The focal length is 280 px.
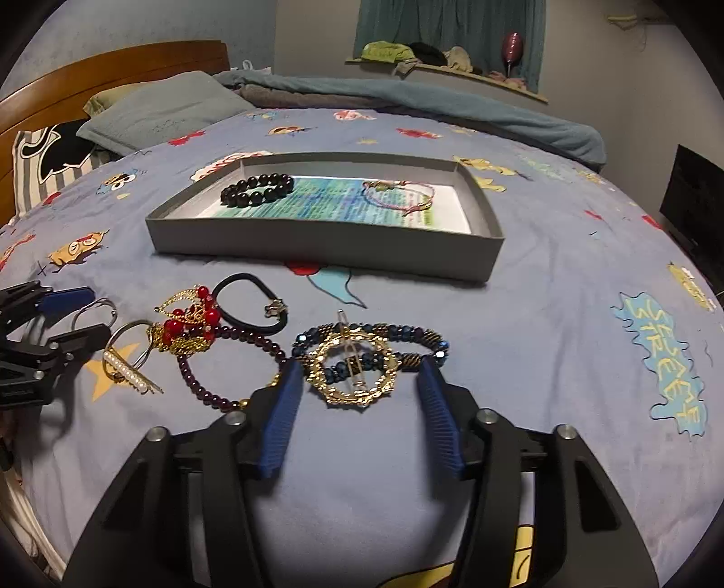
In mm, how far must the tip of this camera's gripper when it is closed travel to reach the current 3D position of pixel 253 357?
55

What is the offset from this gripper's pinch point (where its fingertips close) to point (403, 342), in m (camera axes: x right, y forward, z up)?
(0.022, 0.012, 0.013)

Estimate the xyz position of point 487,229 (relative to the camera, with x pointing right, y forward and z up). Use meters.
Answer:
(0.098, 0.191, 0.050)

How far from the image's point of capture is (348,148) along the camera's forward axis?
1.531 ft

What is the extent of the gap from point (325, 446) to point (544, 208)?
0.382 meters

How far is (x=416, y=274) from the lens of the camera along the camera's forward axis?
0.184m

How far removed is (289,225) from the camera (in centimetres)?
17.3

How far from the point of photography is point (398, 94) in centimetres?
88.8

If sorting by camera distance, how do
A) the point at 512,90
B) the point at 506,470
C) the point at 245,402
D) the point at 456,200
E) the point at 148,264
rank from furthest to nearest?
1. the point at 512,90
2. the point at 456,200
3. the point at 148,264
4. the point at 245,402
5. the point at 506,470

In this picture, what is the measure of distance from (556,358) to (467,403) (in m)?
0.093

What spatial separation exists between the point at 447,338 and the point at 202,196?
0.297m

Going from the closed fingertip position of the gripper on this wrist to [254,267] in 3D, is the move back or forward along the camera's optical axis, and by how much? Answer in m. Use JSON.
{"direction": "forward", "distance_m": 0.061}

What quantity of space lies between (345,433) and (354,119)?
88.3 centimetres

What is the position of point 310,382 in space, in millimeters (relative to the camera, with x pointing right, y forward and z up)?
(-21, 119, -38)

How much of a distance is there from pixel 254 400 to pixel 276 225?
0.123 metres

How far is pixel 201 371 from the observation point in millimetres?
123

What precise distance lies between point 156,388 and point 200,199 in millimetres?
236

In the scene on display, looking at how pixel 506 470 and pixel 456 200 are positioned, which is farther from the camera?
pixel 456 200

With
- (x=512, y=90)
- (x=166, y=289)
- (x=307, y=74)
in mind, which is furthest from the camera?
(x=307, y=74)

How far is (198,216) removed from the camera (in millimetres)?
263

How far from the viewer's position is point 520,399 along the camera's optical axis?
0.112 metres

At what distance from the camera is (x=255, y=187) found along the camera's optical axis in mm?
320

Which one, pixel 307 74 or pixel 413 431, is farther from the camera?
pixel 307 74

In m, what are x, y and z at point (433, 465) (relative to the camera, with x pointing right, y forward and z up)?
(0.030, 0.093, -0.067)

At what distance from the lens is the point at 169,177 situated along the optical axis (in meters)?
0.367

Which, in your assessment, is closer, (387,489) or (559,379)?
(387,489)

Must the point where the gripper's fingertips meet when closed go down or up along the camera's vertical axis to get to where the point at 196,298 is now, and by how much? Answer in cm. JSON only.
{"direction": "up", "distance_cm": 3.5}
